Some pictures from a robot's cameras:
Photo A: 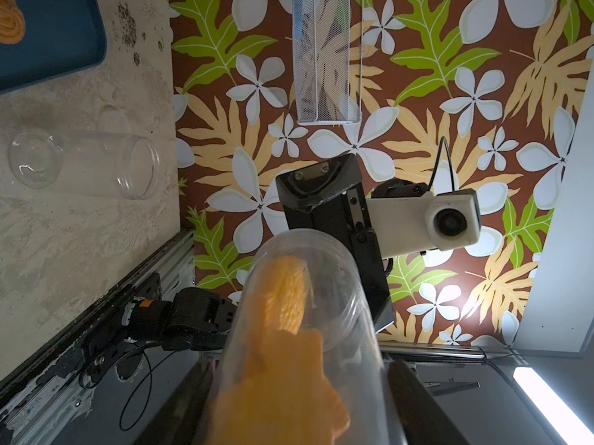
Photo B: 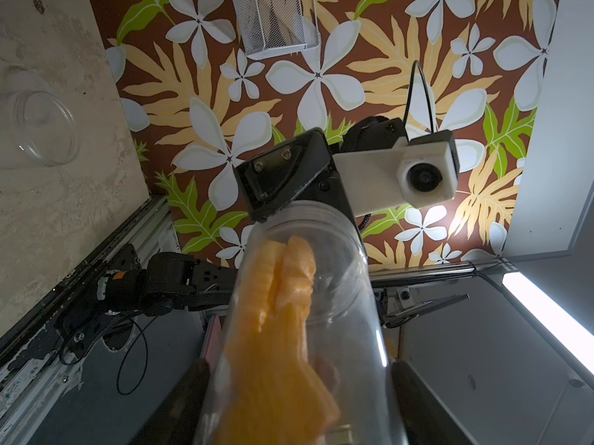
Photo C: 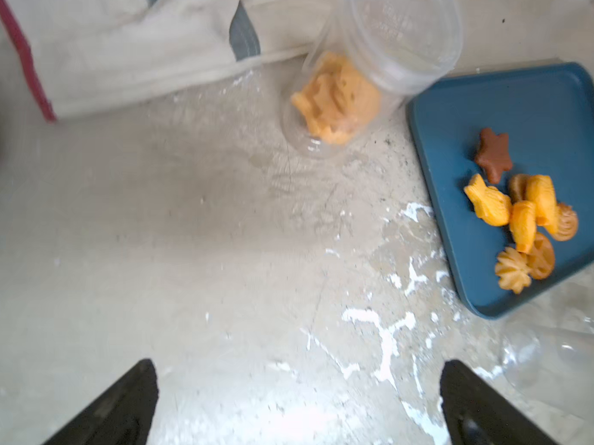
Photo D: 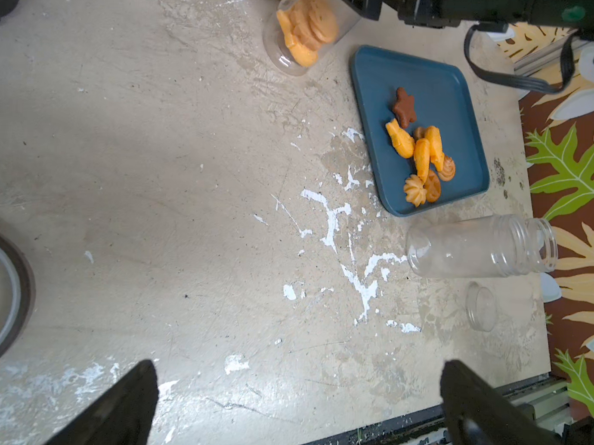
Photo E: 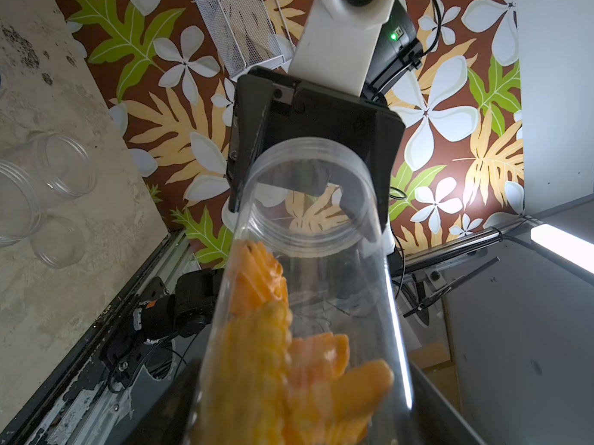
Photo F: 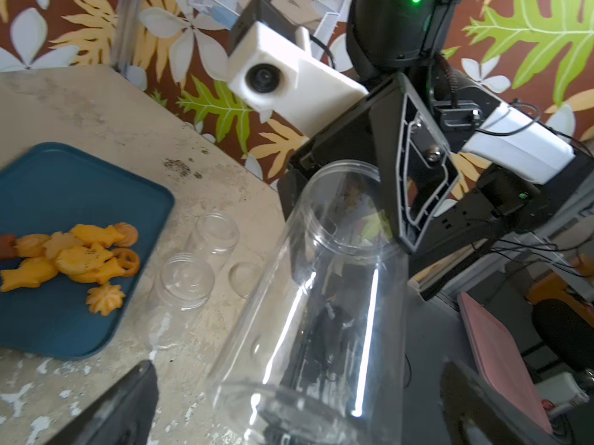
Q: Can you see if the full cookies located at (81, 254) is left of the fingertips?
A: Yes
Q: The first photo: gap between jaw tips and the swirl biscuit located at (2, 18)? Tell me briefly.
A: Around 37.1 cm, I'd say.
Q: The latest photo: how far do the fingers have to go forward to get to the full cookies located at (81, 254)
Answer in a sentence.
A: That'd be 23.9 cm.
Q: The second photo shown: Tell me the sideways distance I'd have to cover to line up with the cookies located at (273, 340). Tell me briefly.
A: 0.7 cm to the left, more or less.
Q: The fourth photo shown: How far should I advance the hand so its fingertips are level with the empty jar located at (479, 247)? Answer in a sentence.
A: I'd say 20.1 cm.
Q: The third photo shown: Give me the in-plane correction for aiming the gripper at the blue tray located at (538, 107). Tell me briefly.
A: Just 28.5 cm to the right and 4.0 cm up.
